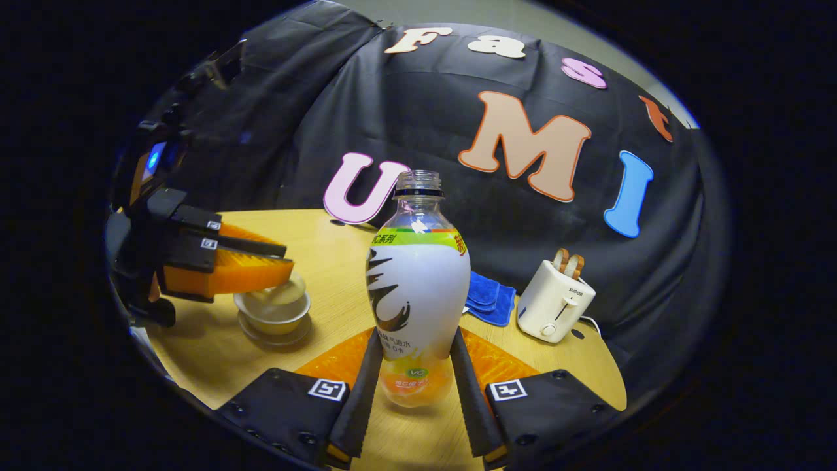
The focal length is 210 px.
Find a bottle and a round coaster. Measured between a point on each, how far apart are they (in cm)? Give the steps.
Bottle: at (420, 259), depth ≈ 9.7 cm
Round coaster: at (274, 341), depth ≈ 18.7 cm
Gap in the image plane ≈ 22.6 cm
Depth gap = 18.7 - 9.7 = 9.0 cm
Total distance = sqrt(gap in the image plane^2 + depth gap^2) = sqrt(22.6^2 + 9.0^2) = 24.3 cm
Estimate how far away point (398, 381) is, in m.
0.118
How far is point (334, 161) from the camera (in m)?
0.698
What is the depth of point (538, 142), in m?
0.484
